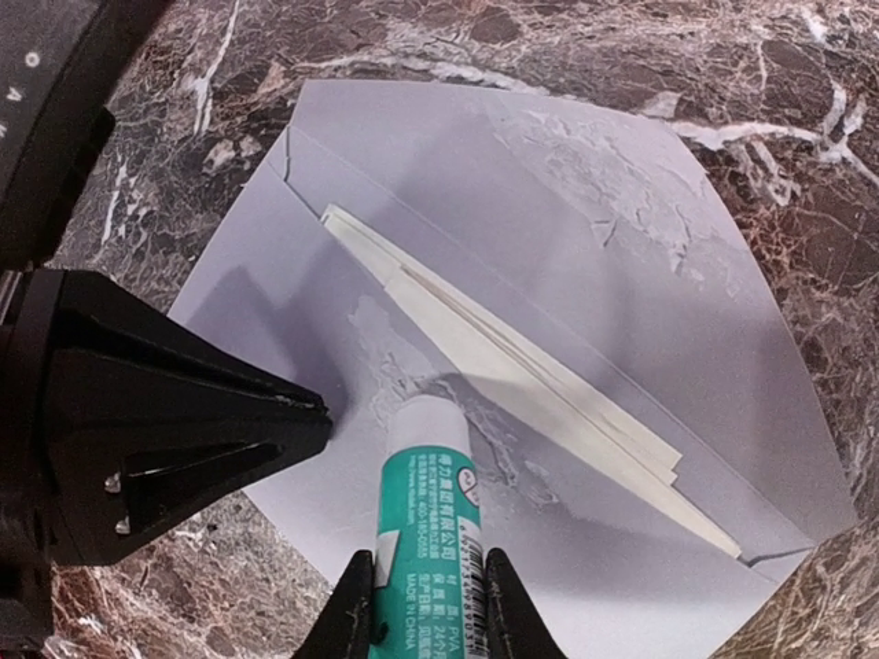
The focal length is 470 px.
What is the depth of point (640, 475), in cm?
11.3
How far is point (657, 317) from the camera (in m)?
0.114
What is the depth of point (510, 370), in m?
0.125
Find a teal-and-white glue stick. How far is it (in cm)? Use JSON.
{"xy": [429, 597], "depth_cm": 7.3}
